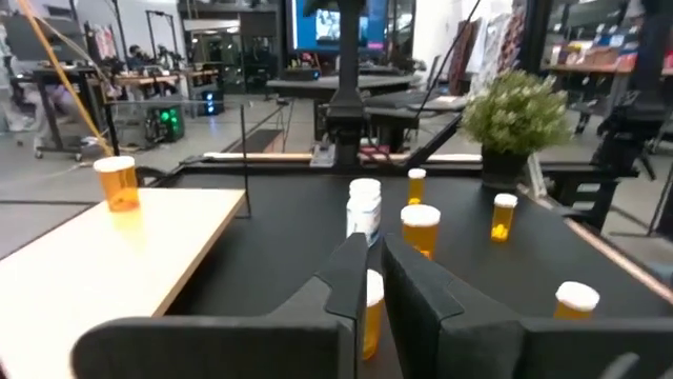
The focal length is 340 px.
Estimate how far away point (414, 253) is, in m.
0.09
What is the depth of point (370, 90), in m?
1.51
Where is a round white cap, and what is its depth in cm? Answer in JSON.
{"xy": [580, 298], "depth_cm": 26.9}
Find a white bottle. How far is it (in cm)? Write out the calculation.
Location: (363, 206)
Opposite edges: (347, 211), (379, 212)
Span in pixels = √((379 - 347)² + (212 - 211)²) = 32 px
Real span ≈ 4.3 cm
Depth = focal length · real span / span in pixels = 340 · 4.3 / 32 = 45.7 cm
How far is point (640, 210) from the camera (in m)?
2.59
